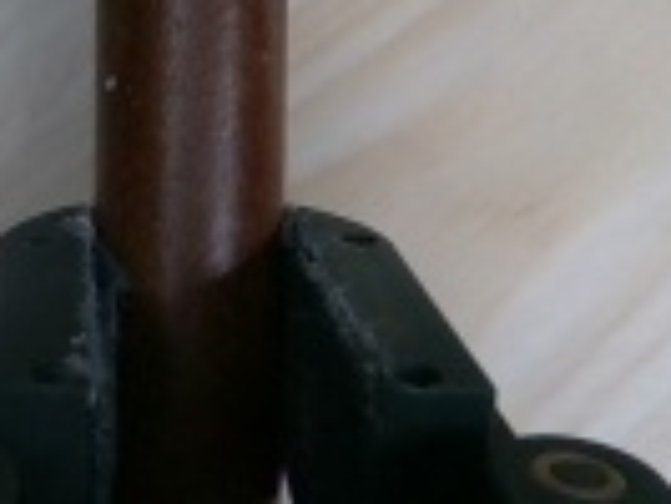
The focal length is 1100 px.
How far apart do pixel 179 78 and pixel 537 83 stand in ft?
0.202

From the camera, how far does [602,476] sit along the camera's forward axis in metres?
0.078

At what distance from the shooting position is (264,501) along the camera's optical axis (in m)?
0.093

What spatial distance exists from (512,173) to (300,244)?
50 mm

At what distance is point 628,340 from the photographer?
0.139m

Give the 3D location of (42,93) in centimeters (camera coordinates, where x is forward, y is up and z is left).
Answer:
(12.4, 1.9, 3.4)

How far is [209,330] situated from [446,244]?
1.98 inches

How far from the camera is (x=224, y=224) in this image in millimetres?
90

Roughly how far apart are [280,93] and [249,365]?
23 mm

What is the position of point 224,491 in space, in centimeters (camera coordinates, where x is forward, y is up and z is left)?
(9.0, -2.0, 0.9)

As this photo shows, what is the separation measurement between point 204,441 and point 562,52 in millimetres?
73

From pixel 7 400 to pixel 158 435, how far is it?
0.78 inches

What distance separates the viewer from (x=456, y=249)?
135mm

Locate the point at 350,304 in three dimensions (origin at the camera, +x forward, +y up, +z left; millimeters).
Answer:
(85, -4, -1)

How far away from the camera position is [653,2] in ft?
0.466

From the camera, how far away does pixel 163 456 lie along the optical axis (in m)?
0.089

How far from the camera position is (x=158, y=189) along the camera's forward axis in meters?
0.089

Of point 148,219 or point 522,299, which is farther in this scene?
point 522,299

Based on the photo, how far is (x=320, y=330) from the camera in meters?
0.086
